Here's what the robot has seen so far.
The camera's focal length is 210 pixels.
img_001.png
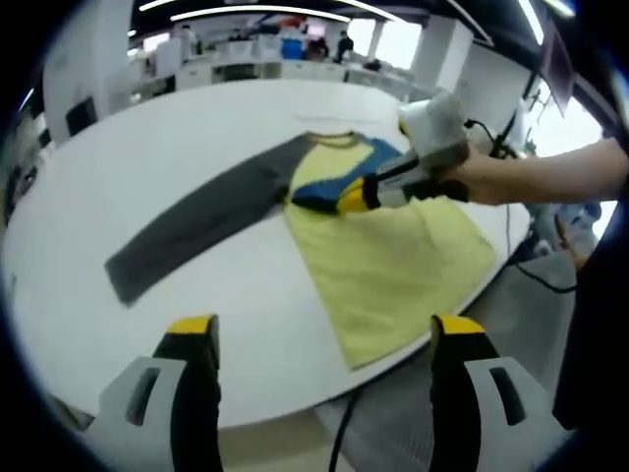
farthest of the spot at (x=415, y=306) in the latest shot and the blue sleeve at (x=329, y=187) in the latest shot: the blue sleeve at (x=329, y=187) in the latest shot
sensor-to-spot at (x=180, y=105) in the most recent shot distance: 53.0 cm
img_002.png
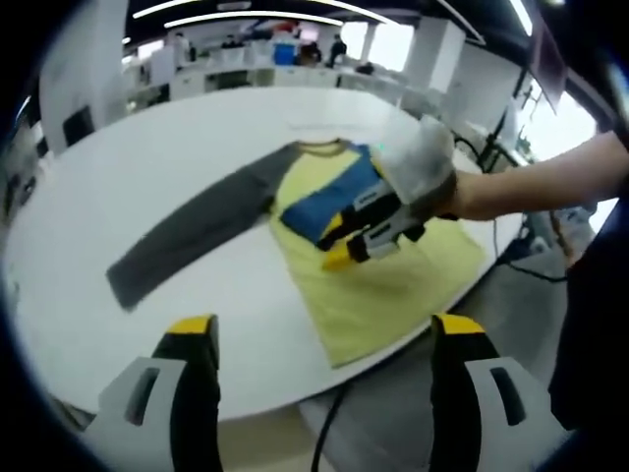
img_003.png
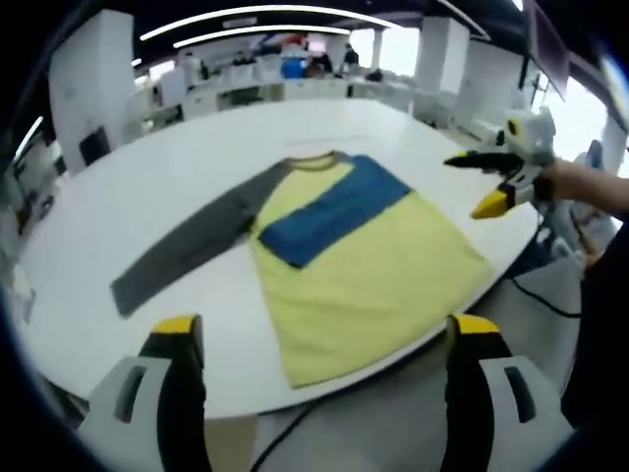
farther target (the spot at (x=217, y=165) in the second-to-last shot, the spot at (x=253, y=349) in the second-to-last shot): the spot at (x=217, y=165) in the second-to-last shot
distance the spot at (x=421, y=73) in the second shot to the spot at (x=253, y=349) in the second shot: 499.1 cm
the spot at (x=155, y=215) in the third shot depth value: 33.5 cm
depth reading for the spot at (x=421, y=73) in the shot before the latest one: 311.5 cm
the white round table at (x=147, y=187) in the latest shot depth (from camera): 40.4 cm
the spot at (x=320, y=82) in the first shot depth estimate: 92.6 cm
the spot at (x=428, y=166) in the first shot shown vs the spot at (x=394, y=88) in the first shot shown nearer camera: the spot at (x=428, y=166) in the first shot shown
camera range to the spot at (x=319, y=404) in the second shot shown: 16.2 cm
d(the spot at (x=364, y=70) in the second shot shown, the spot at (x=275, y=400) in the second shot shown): 336.6 cm
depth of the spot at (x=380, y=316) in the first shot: 21.7 cm
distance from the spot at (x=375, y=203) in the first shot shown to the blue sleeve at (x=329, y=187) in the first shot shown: 10.7 cm
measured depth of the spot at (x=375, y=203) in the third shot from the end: 23.8 cm
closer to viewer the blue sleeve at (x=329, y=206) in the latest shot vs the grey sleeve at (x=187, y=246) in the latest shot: the grey sleeve
